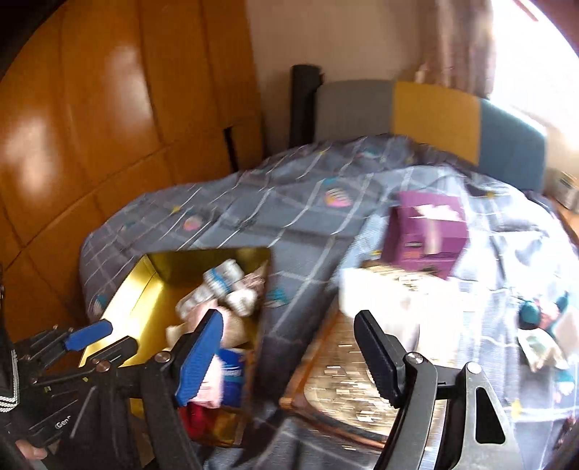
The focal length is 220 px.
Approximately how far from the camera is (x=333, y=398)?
0.388 ft

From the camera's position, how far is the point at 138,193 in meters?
0.788

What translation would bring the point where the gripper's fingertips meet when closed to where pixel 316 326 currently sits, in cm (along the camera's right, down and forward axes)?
(3.5, 5.4, 13.4)

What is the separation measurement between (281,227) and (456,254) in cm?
33.2

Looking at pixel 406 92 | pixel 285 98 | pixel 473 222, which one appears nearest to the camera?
pixel 473 222

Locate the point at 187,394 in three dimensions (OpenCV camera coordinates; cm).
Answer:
(-3.6, 5.0, 6.2)

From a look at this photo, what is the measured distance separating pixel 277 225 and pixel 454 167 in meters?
0.703

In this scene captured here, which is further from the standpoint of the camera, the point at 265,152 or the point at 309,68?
the point at 265,152

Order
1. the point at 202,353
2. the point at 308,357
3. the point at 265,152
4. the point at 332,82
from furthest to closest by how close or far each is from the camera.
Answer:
the point at 265,152, the point at 332,82, the point at 308,357, the point at 202,353

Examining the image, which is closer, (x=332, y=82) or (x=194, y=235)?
(x=194, y=235)

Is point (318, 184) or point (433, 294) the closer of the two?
point (433, 294)

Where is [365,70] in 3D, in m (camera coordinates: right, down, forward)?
(0.402, -0.945, 0.808)

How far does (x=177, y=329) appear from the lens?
24.8cm

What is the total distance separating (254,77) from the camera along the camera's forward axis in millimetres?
1094

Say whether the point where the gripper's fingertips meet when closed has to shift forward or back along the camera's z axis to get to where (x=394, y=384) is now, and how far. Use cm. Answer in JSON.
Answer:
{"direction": "back", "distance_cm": 6.8}

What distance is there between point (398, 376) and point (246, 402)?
16.6cm

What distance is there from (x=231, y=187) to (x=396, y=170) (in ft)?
1.627

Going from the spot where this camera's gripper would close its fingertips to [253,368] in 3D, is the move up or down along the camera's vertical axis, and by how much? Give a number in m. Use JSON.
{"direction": "down", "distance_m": 0.076}

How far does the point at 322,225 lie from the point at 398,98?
2.408ft

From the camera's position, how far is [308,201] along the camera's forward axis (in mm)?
516

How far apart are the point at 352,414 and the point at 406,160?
851 millimetres

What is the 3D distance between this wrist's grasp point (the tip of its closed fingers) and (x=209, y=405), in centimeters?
13.6

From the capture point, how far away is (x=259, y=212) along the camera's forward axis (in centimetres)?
51.2

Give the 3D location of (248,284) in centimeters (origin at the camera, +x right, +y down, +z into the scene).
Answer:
(-5.1, 4.1, 28.0)

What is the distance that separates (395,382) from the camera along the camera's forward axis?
0.061 metres

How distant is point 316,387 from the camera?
12.7 centimetres

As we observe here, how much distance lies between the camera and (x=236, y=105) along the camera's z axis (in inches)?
42.16
